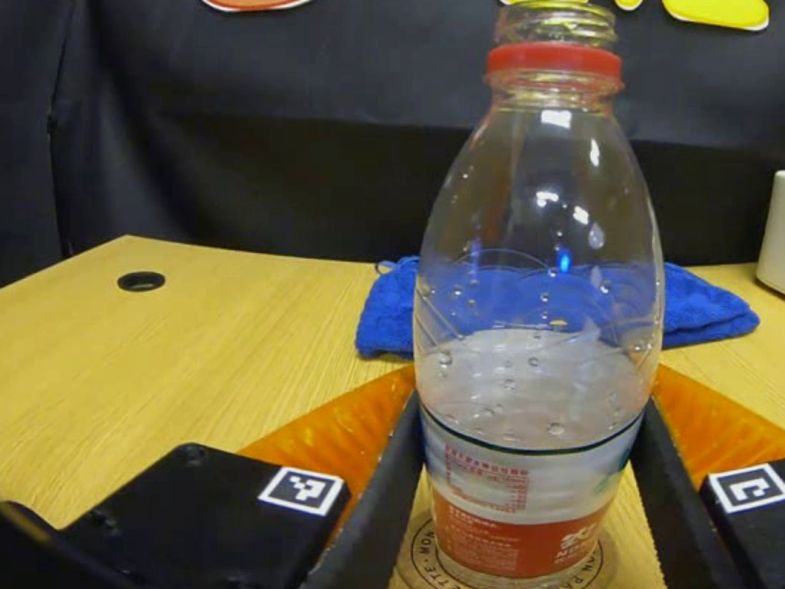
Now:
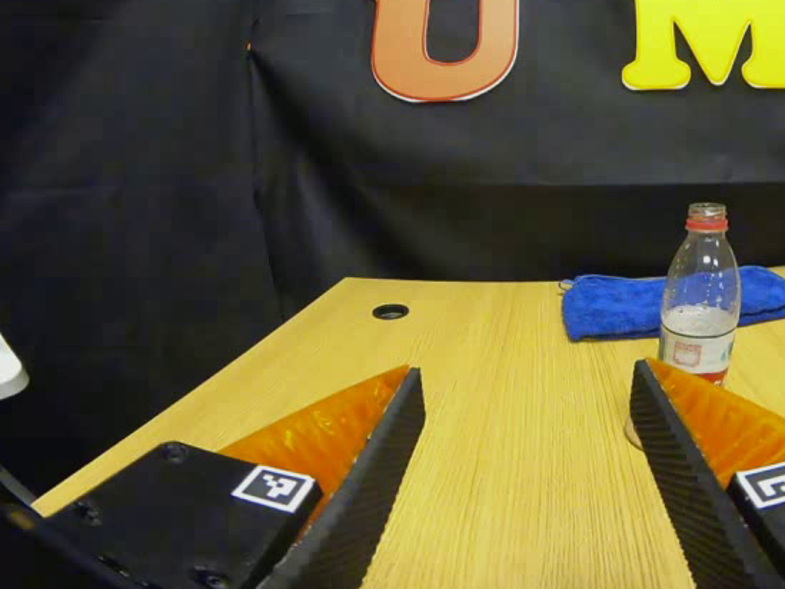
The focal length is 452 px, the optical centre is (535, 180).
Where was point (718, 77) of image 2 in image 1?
[629, 1]
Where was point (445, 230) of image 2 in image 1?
[239, 185]
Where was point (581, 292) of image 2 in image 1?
[397, 280]
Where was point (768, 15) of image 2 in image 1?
out of view
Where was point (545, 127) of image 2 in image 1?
[380, 48]
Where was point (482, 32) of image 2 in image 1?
out of view
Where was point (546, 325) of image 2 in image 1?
[334, 326]
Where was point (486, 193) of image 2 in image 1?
[292, 135]
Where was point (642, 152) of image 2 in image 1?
hidden
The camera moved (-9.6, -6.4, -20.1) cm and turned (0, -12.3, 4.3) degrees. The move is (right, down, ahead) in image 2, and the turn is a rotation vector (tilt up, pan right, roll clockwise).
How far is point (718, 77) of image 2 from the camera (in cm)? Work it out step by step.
Same point in image 1: (629, 1)
Lens distortion: too large to triangulate
Depth by eye: about 64.2 cm
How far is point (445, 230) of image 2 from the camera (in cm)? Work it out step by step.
Same point in image 1: (239, 185)
Lens distortion: too large to triangulate
Depth by eye: about 71.2 cm
